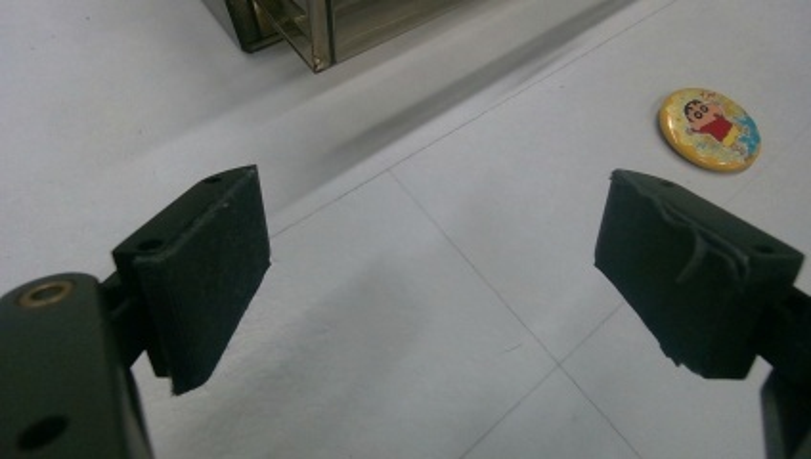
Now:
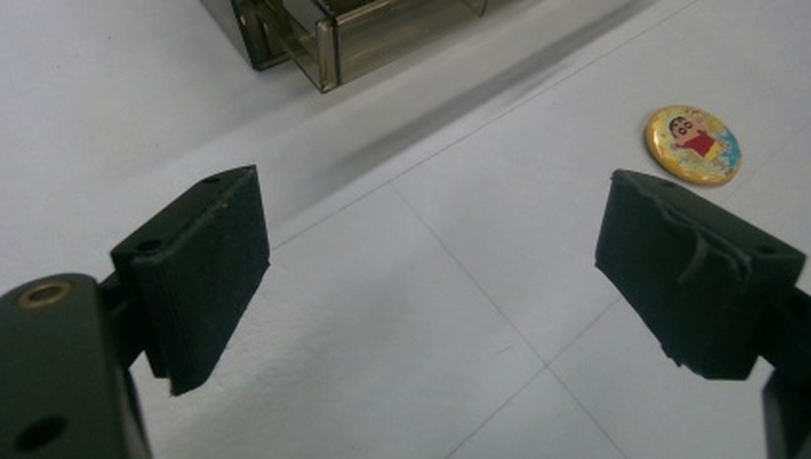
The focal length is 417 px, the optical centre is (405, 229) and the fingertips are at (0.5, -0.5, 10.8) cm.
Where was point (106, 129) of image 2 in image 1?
[83, 114]
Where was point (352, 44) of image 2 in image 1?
[349, 25]
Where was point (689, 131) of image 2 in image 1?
[705, 115]
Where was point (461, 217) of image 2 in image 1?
[466, 206]
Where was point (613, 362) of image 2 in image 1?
[627, 360]
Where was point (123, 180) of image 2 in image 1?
[102, 169]
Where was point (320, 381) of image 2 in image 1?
[315, 384]
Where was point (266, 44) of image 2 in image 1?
[256, 24]
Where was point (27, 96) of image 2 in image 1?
out of view
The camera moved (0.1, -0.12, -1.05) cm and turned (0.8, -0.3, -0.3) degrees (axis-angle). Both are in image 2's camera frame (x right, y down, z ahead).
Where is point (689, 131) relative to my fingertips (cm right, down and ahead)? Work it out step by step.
In image 1: (705, 115)
Lens distortion: small
With the camera's turn undone = (705, 115) rotated by (-0.8, 0.3, 0.3) degrees = (708, 122)
Shift in x = 708 − 689 = 19 px
Pixels from centre = 708 − 405 = 303 px
Depth = (focal length × move right − pixels from centre × move ahead) ÷ shift = (417 × 0.1 − 303 × (-1.05)) ÷ 19 = (41.7 − (-318.15)) ÷ 19 = 359.85 ÷ 19 = 18.9 cm
Right of the camera = (x − centre x) × depth ÷ focal length = (689 − 405) × 18.9 ÷ 417 = 12.9 cm
Down from the camera = (y − centre y) × depth ÷ focal length = (131 − 229) × 18.9 ÷ 417 = -4.4 cm
From the fingertips = (right, down, depth) − fingertips = (12.9, -4.4, 18.9) − (0.5, -0.5, 10.8) = (12.4, -3.9, 8.1) cm
Between the fingers? no
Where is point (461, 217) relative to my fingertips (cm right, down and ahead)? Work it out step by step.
In image 1: (466, 206)
Lens distortion: small
With the camera's turn undone = (466, 206) rotated by (-0.8, 0.3, 0.3) degrees = (468, 212)
Shift in x = 468 − 461 = 7 px, too small to triangulate
Depth ≈ 16.8 cm
Right of the camera = (x − centre x) × depth ÷ focal length = (461 − 405) × 16.8 ÷ 417 = 2.3 cm
Down from the camera = (y − centre y) × depth ÷ focal length = (217 − 229) × 16.8 ÷ 417 = -0.5 cm
From the fingertips = (right, down, depth) − fingertips = (2.3, -0.5, 16.8) − (0.5, -0.5, 10.8) = (1.8, 0.0, 6.0) cm
Between the fingers? no
